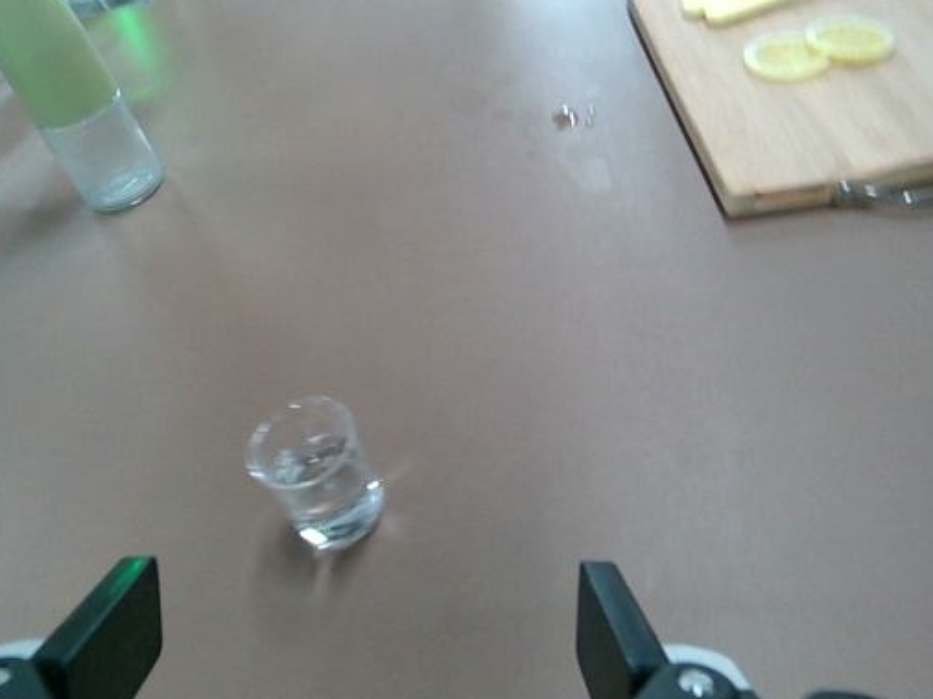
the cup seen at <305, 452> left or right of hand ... left
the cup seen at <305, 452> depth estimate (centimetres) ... 36.3
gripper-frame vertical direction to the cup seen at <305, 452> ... down
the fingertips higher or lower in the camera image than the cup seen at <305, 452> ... lower
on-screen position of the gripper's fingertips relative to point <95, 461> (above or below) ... below
